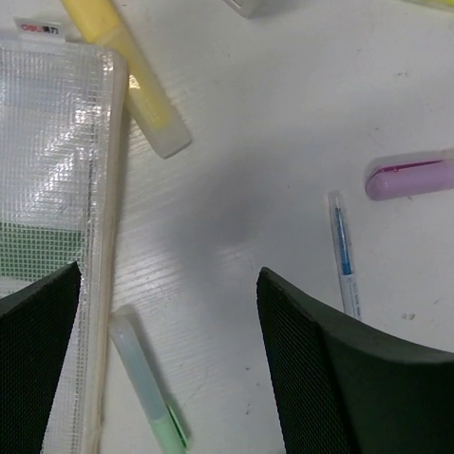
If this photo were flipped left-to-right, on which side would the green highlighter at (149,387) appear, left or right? Right
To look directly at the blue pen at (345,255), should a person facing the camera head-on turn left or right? Left
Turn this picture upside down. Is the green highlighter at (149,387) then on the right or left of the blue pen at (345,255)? Right
